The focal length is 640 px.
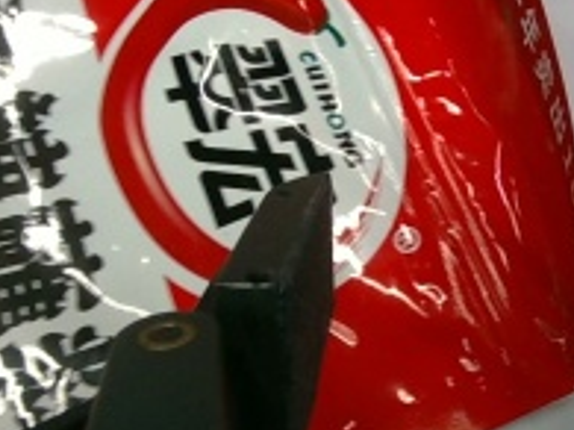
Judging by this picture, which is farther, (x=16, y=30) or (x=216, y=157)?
(x=16, y=30)

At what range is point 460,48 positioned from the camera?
0.128m

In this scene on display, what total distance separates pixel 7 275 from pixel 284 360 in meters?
0.082

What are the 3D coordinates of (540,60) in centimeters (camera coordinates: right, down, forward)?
(4.9, -3.0, 11.6)

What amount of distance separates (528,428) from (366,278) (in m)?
0.041

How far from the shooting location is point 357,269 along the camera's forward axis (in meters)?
0.124

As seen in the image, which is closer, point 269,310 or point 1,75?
point 269,310

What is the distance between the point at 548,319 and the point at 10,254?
10.5cm

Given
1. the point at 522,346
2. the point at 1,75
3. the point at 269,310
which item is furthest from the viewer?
the point at 1,75

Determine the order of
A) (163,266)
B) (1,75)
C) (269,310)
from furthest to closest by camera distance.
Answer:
(1,75), (163,266), (269,310)

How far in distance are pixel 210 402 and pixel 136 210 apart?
83 mm

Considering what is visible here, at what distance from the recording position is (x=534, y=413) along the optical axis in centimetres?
11.6

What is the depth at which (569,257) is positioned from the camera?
111mm

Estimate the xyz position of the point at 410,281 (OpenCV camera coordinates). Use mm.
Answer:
(24, 13, 121)

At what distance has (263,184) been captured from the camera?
0.441 feet

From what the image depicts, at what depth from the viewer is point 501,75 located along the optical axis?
0.124m

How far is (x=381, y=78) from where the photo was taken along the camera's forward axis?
13.3 cm

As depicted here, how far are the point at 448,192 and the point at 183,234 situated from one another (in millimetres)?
54

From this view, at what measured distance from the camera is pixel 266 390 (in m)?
0.075

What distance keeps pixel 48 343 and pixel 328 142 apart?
0.213ft

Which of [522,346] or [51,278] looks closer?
[522,346]

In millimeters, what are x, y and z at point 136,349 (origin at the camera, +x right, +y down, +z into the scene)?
(-15, 13, 69)

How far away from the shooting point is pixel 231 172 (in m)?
0.137
